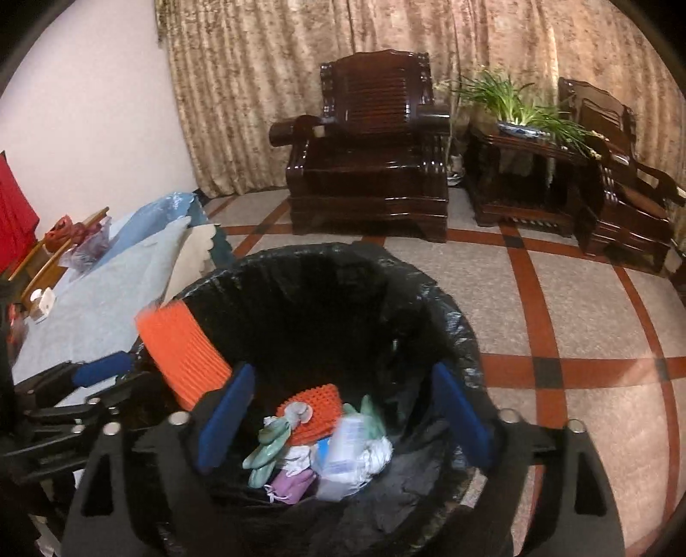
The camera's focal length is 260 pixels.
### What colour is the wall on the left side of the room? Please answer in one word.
White

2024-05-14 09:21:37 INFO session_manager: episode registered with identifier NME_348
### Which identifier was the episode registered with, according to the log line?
NME_348

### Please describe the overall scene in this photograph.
The photograph shows a room with dark wooden furniture, patterned curtains and a tiled floor. In the foreground, gripper jaws are positioned over a bin lined with a black bag that contains several small, colourful items. A covered surface with assorted objects stands to the left.

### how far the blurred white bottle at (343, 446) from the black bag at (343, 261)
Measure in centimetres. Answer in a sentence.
Measured in 3D, the distance from the blurred white bottle at (343, 446) to the black bag at (343, 261) is 23.6 centimeters.

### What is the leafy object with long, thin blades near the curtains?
A potted plant

